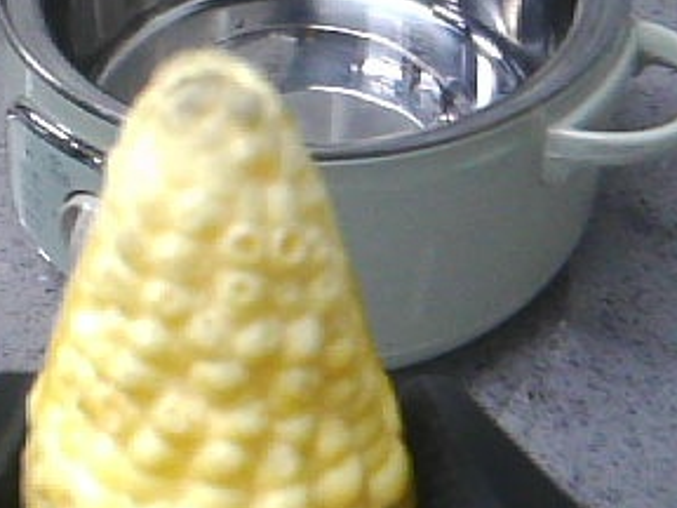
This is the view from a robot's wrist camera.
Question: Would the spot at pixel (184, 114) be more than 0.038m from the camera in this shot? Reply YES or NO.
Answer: YES

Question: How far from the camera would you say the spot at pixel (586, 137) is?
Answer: 0.383m

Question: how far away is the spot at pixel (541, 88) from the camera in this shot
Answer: 0.385m

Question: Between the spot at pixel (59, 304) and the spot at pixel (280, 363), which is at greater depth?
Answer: The spot at pixel (59, 304)

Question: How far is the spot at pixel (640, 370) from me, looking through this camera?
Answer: 0.467m

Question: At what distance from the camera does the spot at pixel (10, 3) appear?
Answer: 0.406m

